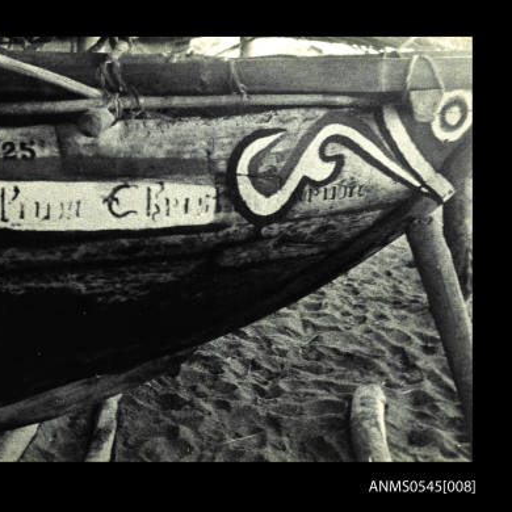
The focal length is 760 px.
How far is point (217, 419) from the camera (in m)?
3.344
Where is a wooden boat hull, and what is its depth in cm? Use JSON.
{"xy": [128, 246], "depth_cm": 266.3}
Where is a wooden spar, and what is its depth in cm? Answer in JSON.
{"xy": [180, 72], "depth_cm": 253.1}
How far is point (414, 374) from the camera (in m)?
3.661
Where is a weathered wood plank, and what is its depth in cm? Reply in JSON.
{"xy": [37, 405], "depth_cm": 299.3}
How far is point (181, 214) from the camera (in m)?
2.643
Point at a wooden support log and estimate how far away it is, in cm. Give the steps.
Position in the image: (444, 303)
Endpoints: (426, 217), (470, 437)
Apparent size = √((470 - 426)² + (437 - 217)²) = 224 px
Actual size ≈ 84.2 cm
Distance = focal length × actual size / apparent size = 760 × 84.2 / 224 = 285.7 cm
